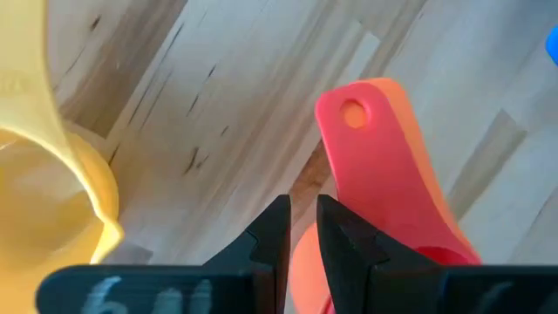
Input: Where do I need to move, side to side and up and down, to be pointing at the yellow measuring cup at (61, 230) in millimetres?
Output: 108 millimeters left, 17 millimeters down
